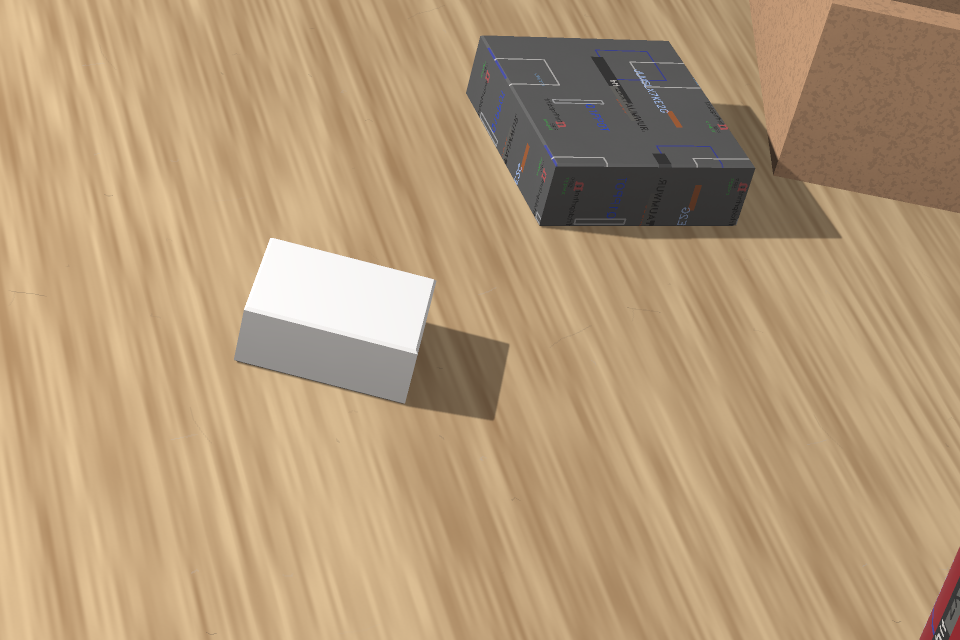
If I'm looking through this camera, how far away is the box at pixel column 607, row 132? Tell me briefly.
Maybe 890 millimeters.
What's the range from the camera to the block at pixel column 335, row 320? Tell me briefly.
Roughly 772 millimeters.
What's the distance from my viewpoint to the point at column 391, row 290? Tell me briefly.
Roughly 792 millimeters.
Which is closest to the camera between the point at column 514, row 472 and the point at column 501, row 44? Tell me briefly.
The point at column 514, row 472, it seems.
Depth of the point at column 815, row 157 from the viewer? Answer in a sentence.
It's roughly 940 millimeters from the lens.
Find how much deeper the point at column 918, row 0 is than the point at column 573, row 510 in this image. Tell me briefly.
Roughly 330 millimeters farther from the camera.
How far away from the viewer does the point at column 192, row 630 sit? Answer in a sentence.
I'd estimate 680 millimeters.
